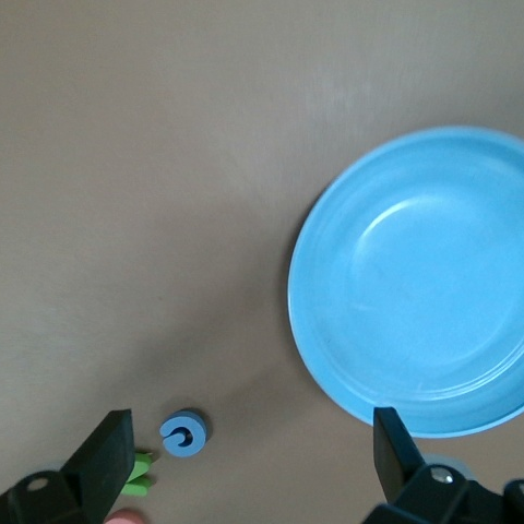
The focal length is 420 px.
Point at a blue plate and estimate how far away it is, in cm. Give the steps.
Location: (447, 277)
Endpoints: (445, 128), (445, 436)
Size in the image = 436 − 128 = 308 px
True size ≈ 19.8 cm
Distance from the camera = focal length × true size / size in the image = 420 × 19.8 / 308 = 27.0 cm
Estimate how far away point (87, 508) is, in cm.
11.4
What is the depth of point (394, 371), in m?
0.29
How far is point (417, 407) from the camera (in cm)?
28.6
